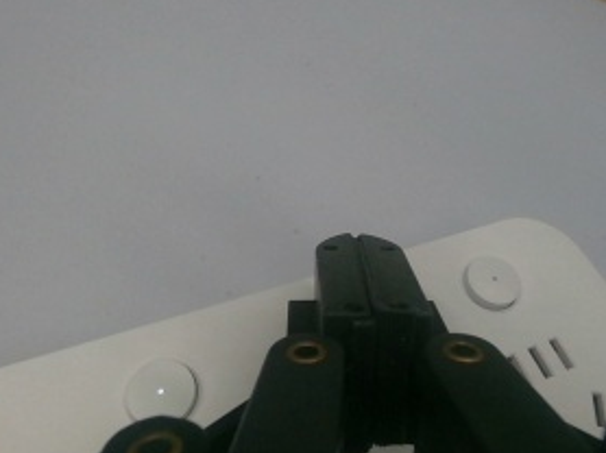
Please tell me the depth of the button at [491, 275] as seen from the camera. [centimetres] 12.1
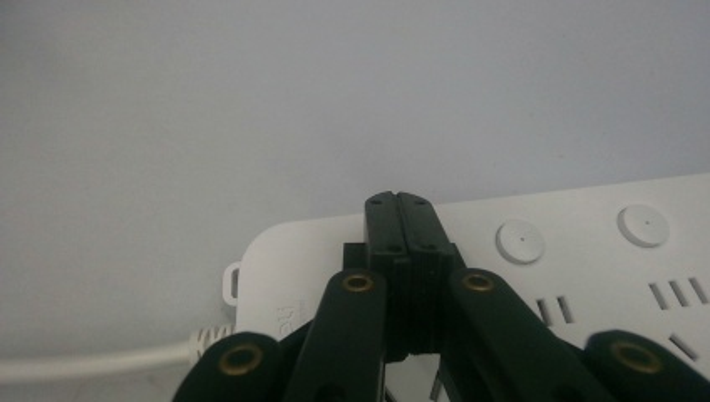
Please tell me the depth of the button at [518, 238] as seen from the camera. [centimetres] 11.4
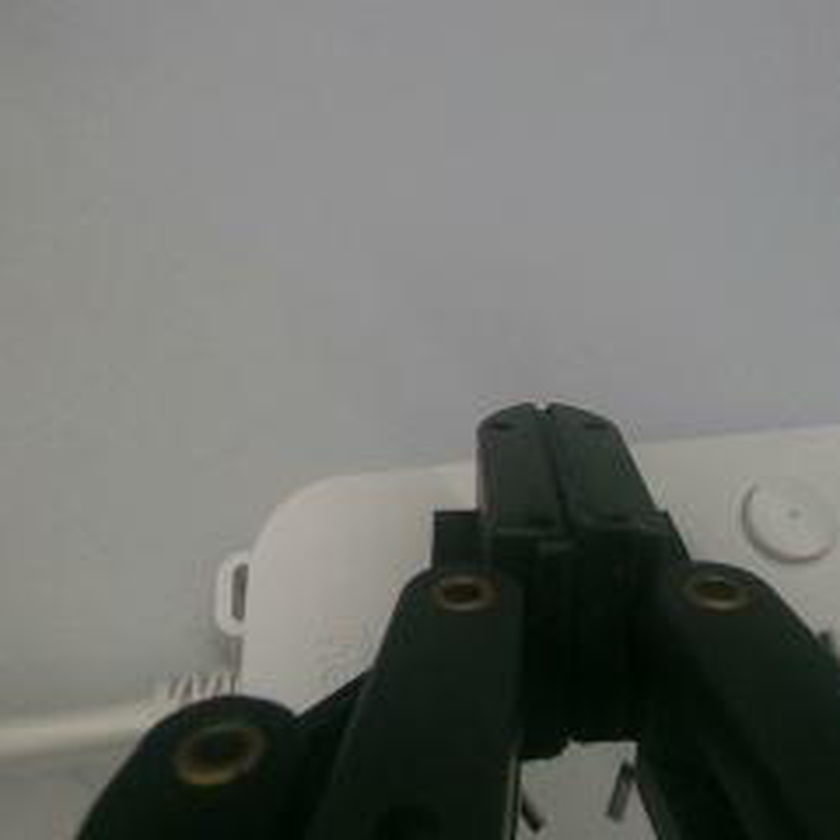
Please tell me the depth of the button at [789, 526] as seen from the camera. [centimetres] 12.2
